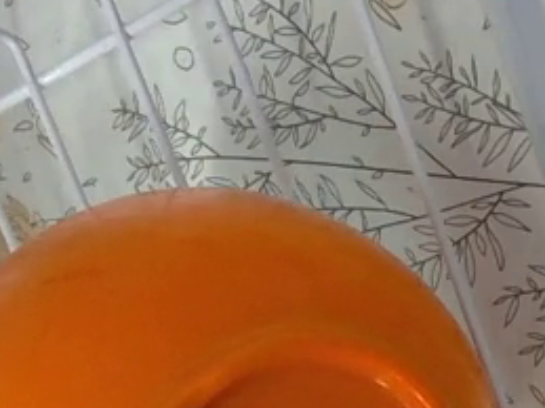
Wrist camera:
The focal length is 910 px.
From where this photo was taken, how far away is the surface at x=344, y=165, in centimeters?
~22.3 cm
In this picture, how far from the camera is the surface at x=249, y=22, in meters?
~0.232 m
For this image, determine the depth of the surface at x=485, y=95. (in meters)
~0.199 m
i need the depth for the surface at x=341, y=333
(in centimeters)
~14.0 cm
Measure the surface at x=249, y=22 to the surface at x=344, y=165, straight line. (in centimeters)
~4.1 cm
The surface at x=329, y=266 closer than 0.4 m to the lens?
Yes
